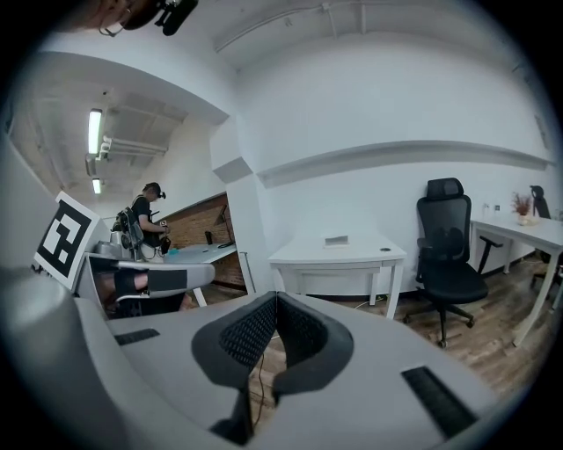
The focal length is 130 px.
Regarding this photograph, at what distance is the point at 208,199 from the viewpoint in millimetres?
1707

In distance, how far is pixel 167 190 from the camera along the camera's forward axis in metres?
2.035

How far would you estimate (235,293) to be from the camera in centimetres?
177.2

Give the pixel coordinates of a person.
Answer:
(145, 224)

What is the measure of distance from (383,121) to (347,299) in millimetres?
1677

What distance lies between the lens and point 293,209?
1309mm

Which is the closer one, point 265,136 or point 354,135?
point 354,135

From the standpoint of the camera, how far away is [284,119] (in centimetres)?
103.6

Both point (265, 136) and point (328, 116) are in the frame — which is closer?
point (328, 116)

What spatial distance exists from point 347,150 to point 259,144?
2.653 feet

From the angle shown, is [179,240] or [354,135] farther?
[179,240]

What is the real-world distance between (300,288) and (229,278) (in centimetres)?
113.5

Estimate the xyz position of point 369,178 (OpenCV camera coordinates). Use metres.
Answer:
(0.759, -0.405, 0.995)

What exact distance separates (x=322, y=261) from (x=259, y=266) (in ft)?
2.745

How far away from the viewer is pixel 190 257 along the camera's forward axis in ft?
4.292

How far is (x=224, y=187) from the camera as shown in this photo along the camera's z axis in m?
1.469

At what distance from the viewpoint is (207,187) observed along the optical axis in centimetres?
158.2

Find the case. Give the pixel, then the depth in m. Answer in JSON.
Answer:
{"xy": [337, 241], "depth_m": 0.863}

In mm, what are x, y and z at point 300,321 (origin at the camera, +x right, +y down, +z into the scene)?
(13, 66, 79)
